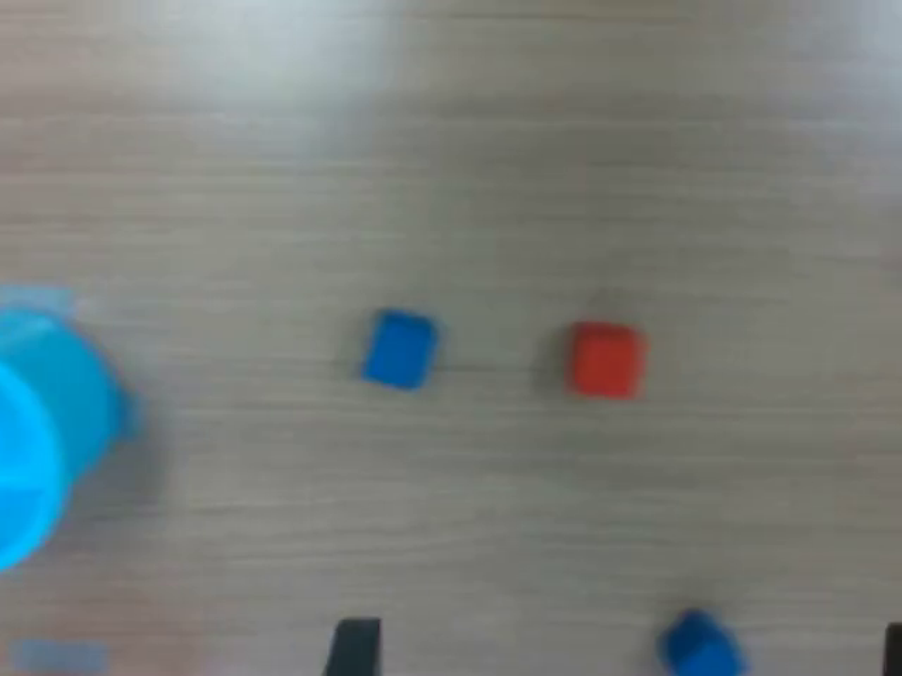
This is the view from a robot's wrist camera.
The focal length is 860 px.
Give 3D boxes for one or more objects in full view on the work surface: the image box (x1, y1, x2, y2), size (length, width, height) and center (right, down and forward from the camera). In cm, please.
- blue cube: [362, 310, 438, 390], [2.8, 2.6, 2.8], [-2.0, 0.3, 36.6] cm
- red cube: [572, 323, 645, 400], [2.9, 2.8, 2.7], [6.5, 0.8, 36.6] cm

